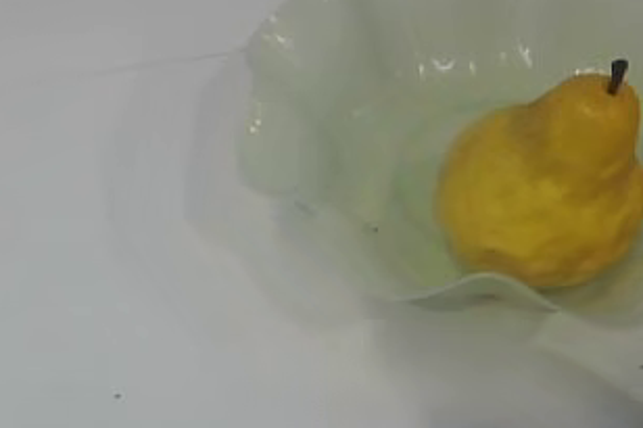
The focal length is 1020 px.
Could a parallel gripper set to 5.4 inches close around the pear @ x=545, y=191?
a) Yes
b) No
a
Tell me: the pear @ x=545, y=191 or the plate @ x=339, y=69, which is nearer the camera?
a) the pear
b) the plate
a
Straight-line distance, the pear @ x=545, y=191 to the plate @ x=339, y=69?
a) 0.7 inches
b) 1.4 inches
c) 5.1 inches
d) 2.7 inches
c
